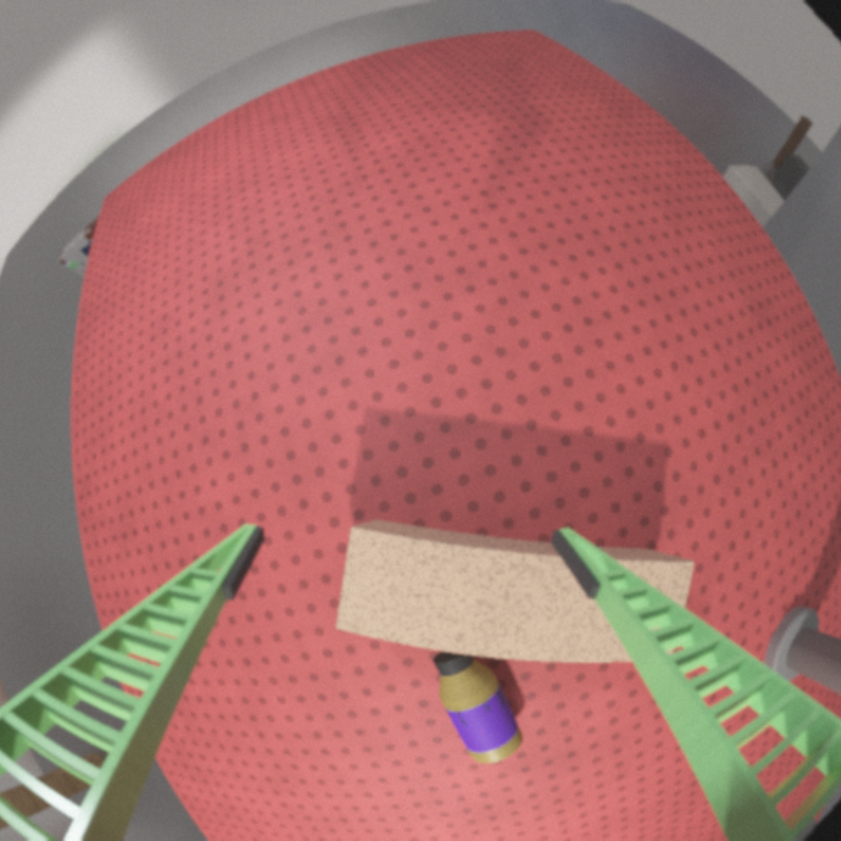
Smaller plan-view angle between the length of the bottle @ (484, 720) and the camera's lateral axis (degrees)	64 deg
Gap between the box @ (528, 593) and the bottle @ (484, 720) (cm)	1.6cm
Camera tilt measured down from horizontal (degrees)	77 deg
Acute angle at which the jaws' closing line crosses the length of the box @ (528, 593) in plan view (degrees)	7 deg
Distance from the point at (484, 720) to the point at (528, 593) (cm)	12.1cm
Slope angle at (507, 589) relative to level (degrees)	0 deg
